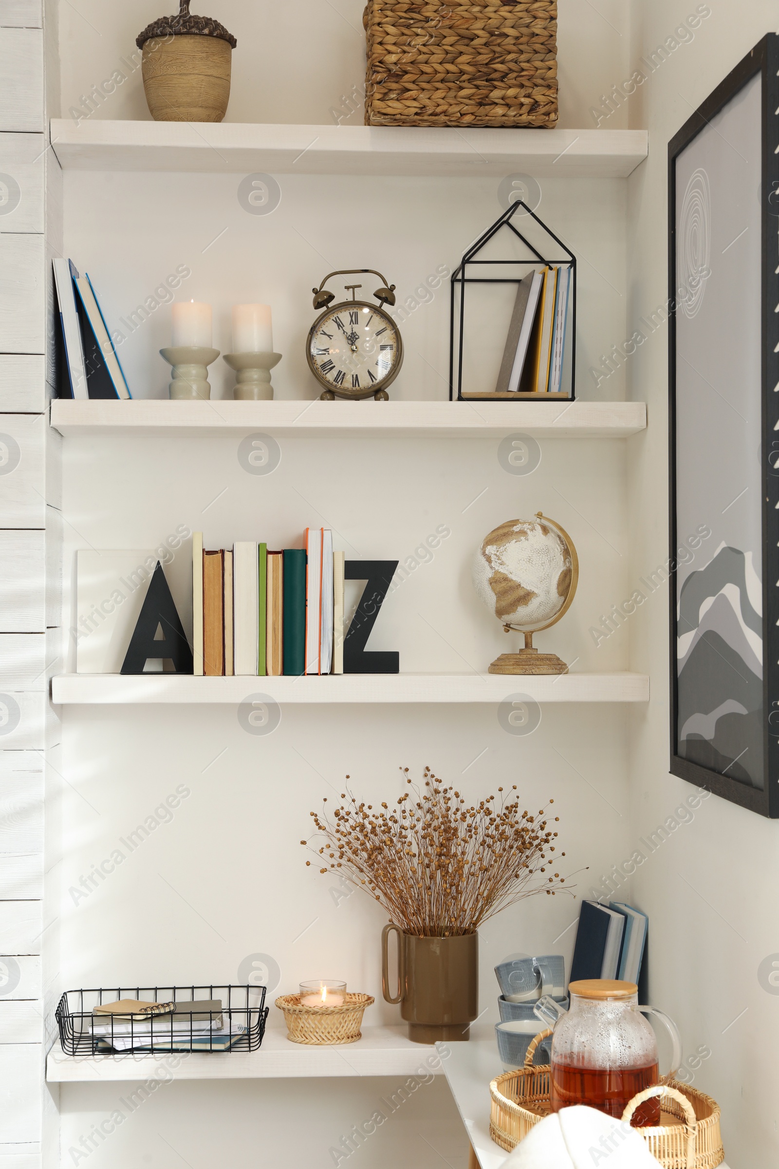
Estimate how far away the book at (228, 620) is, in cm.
182.1
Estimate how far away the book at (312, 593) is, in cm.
182.0
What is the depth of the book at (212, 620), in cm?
182.3
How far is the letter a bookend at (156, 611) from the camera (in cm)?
185.5
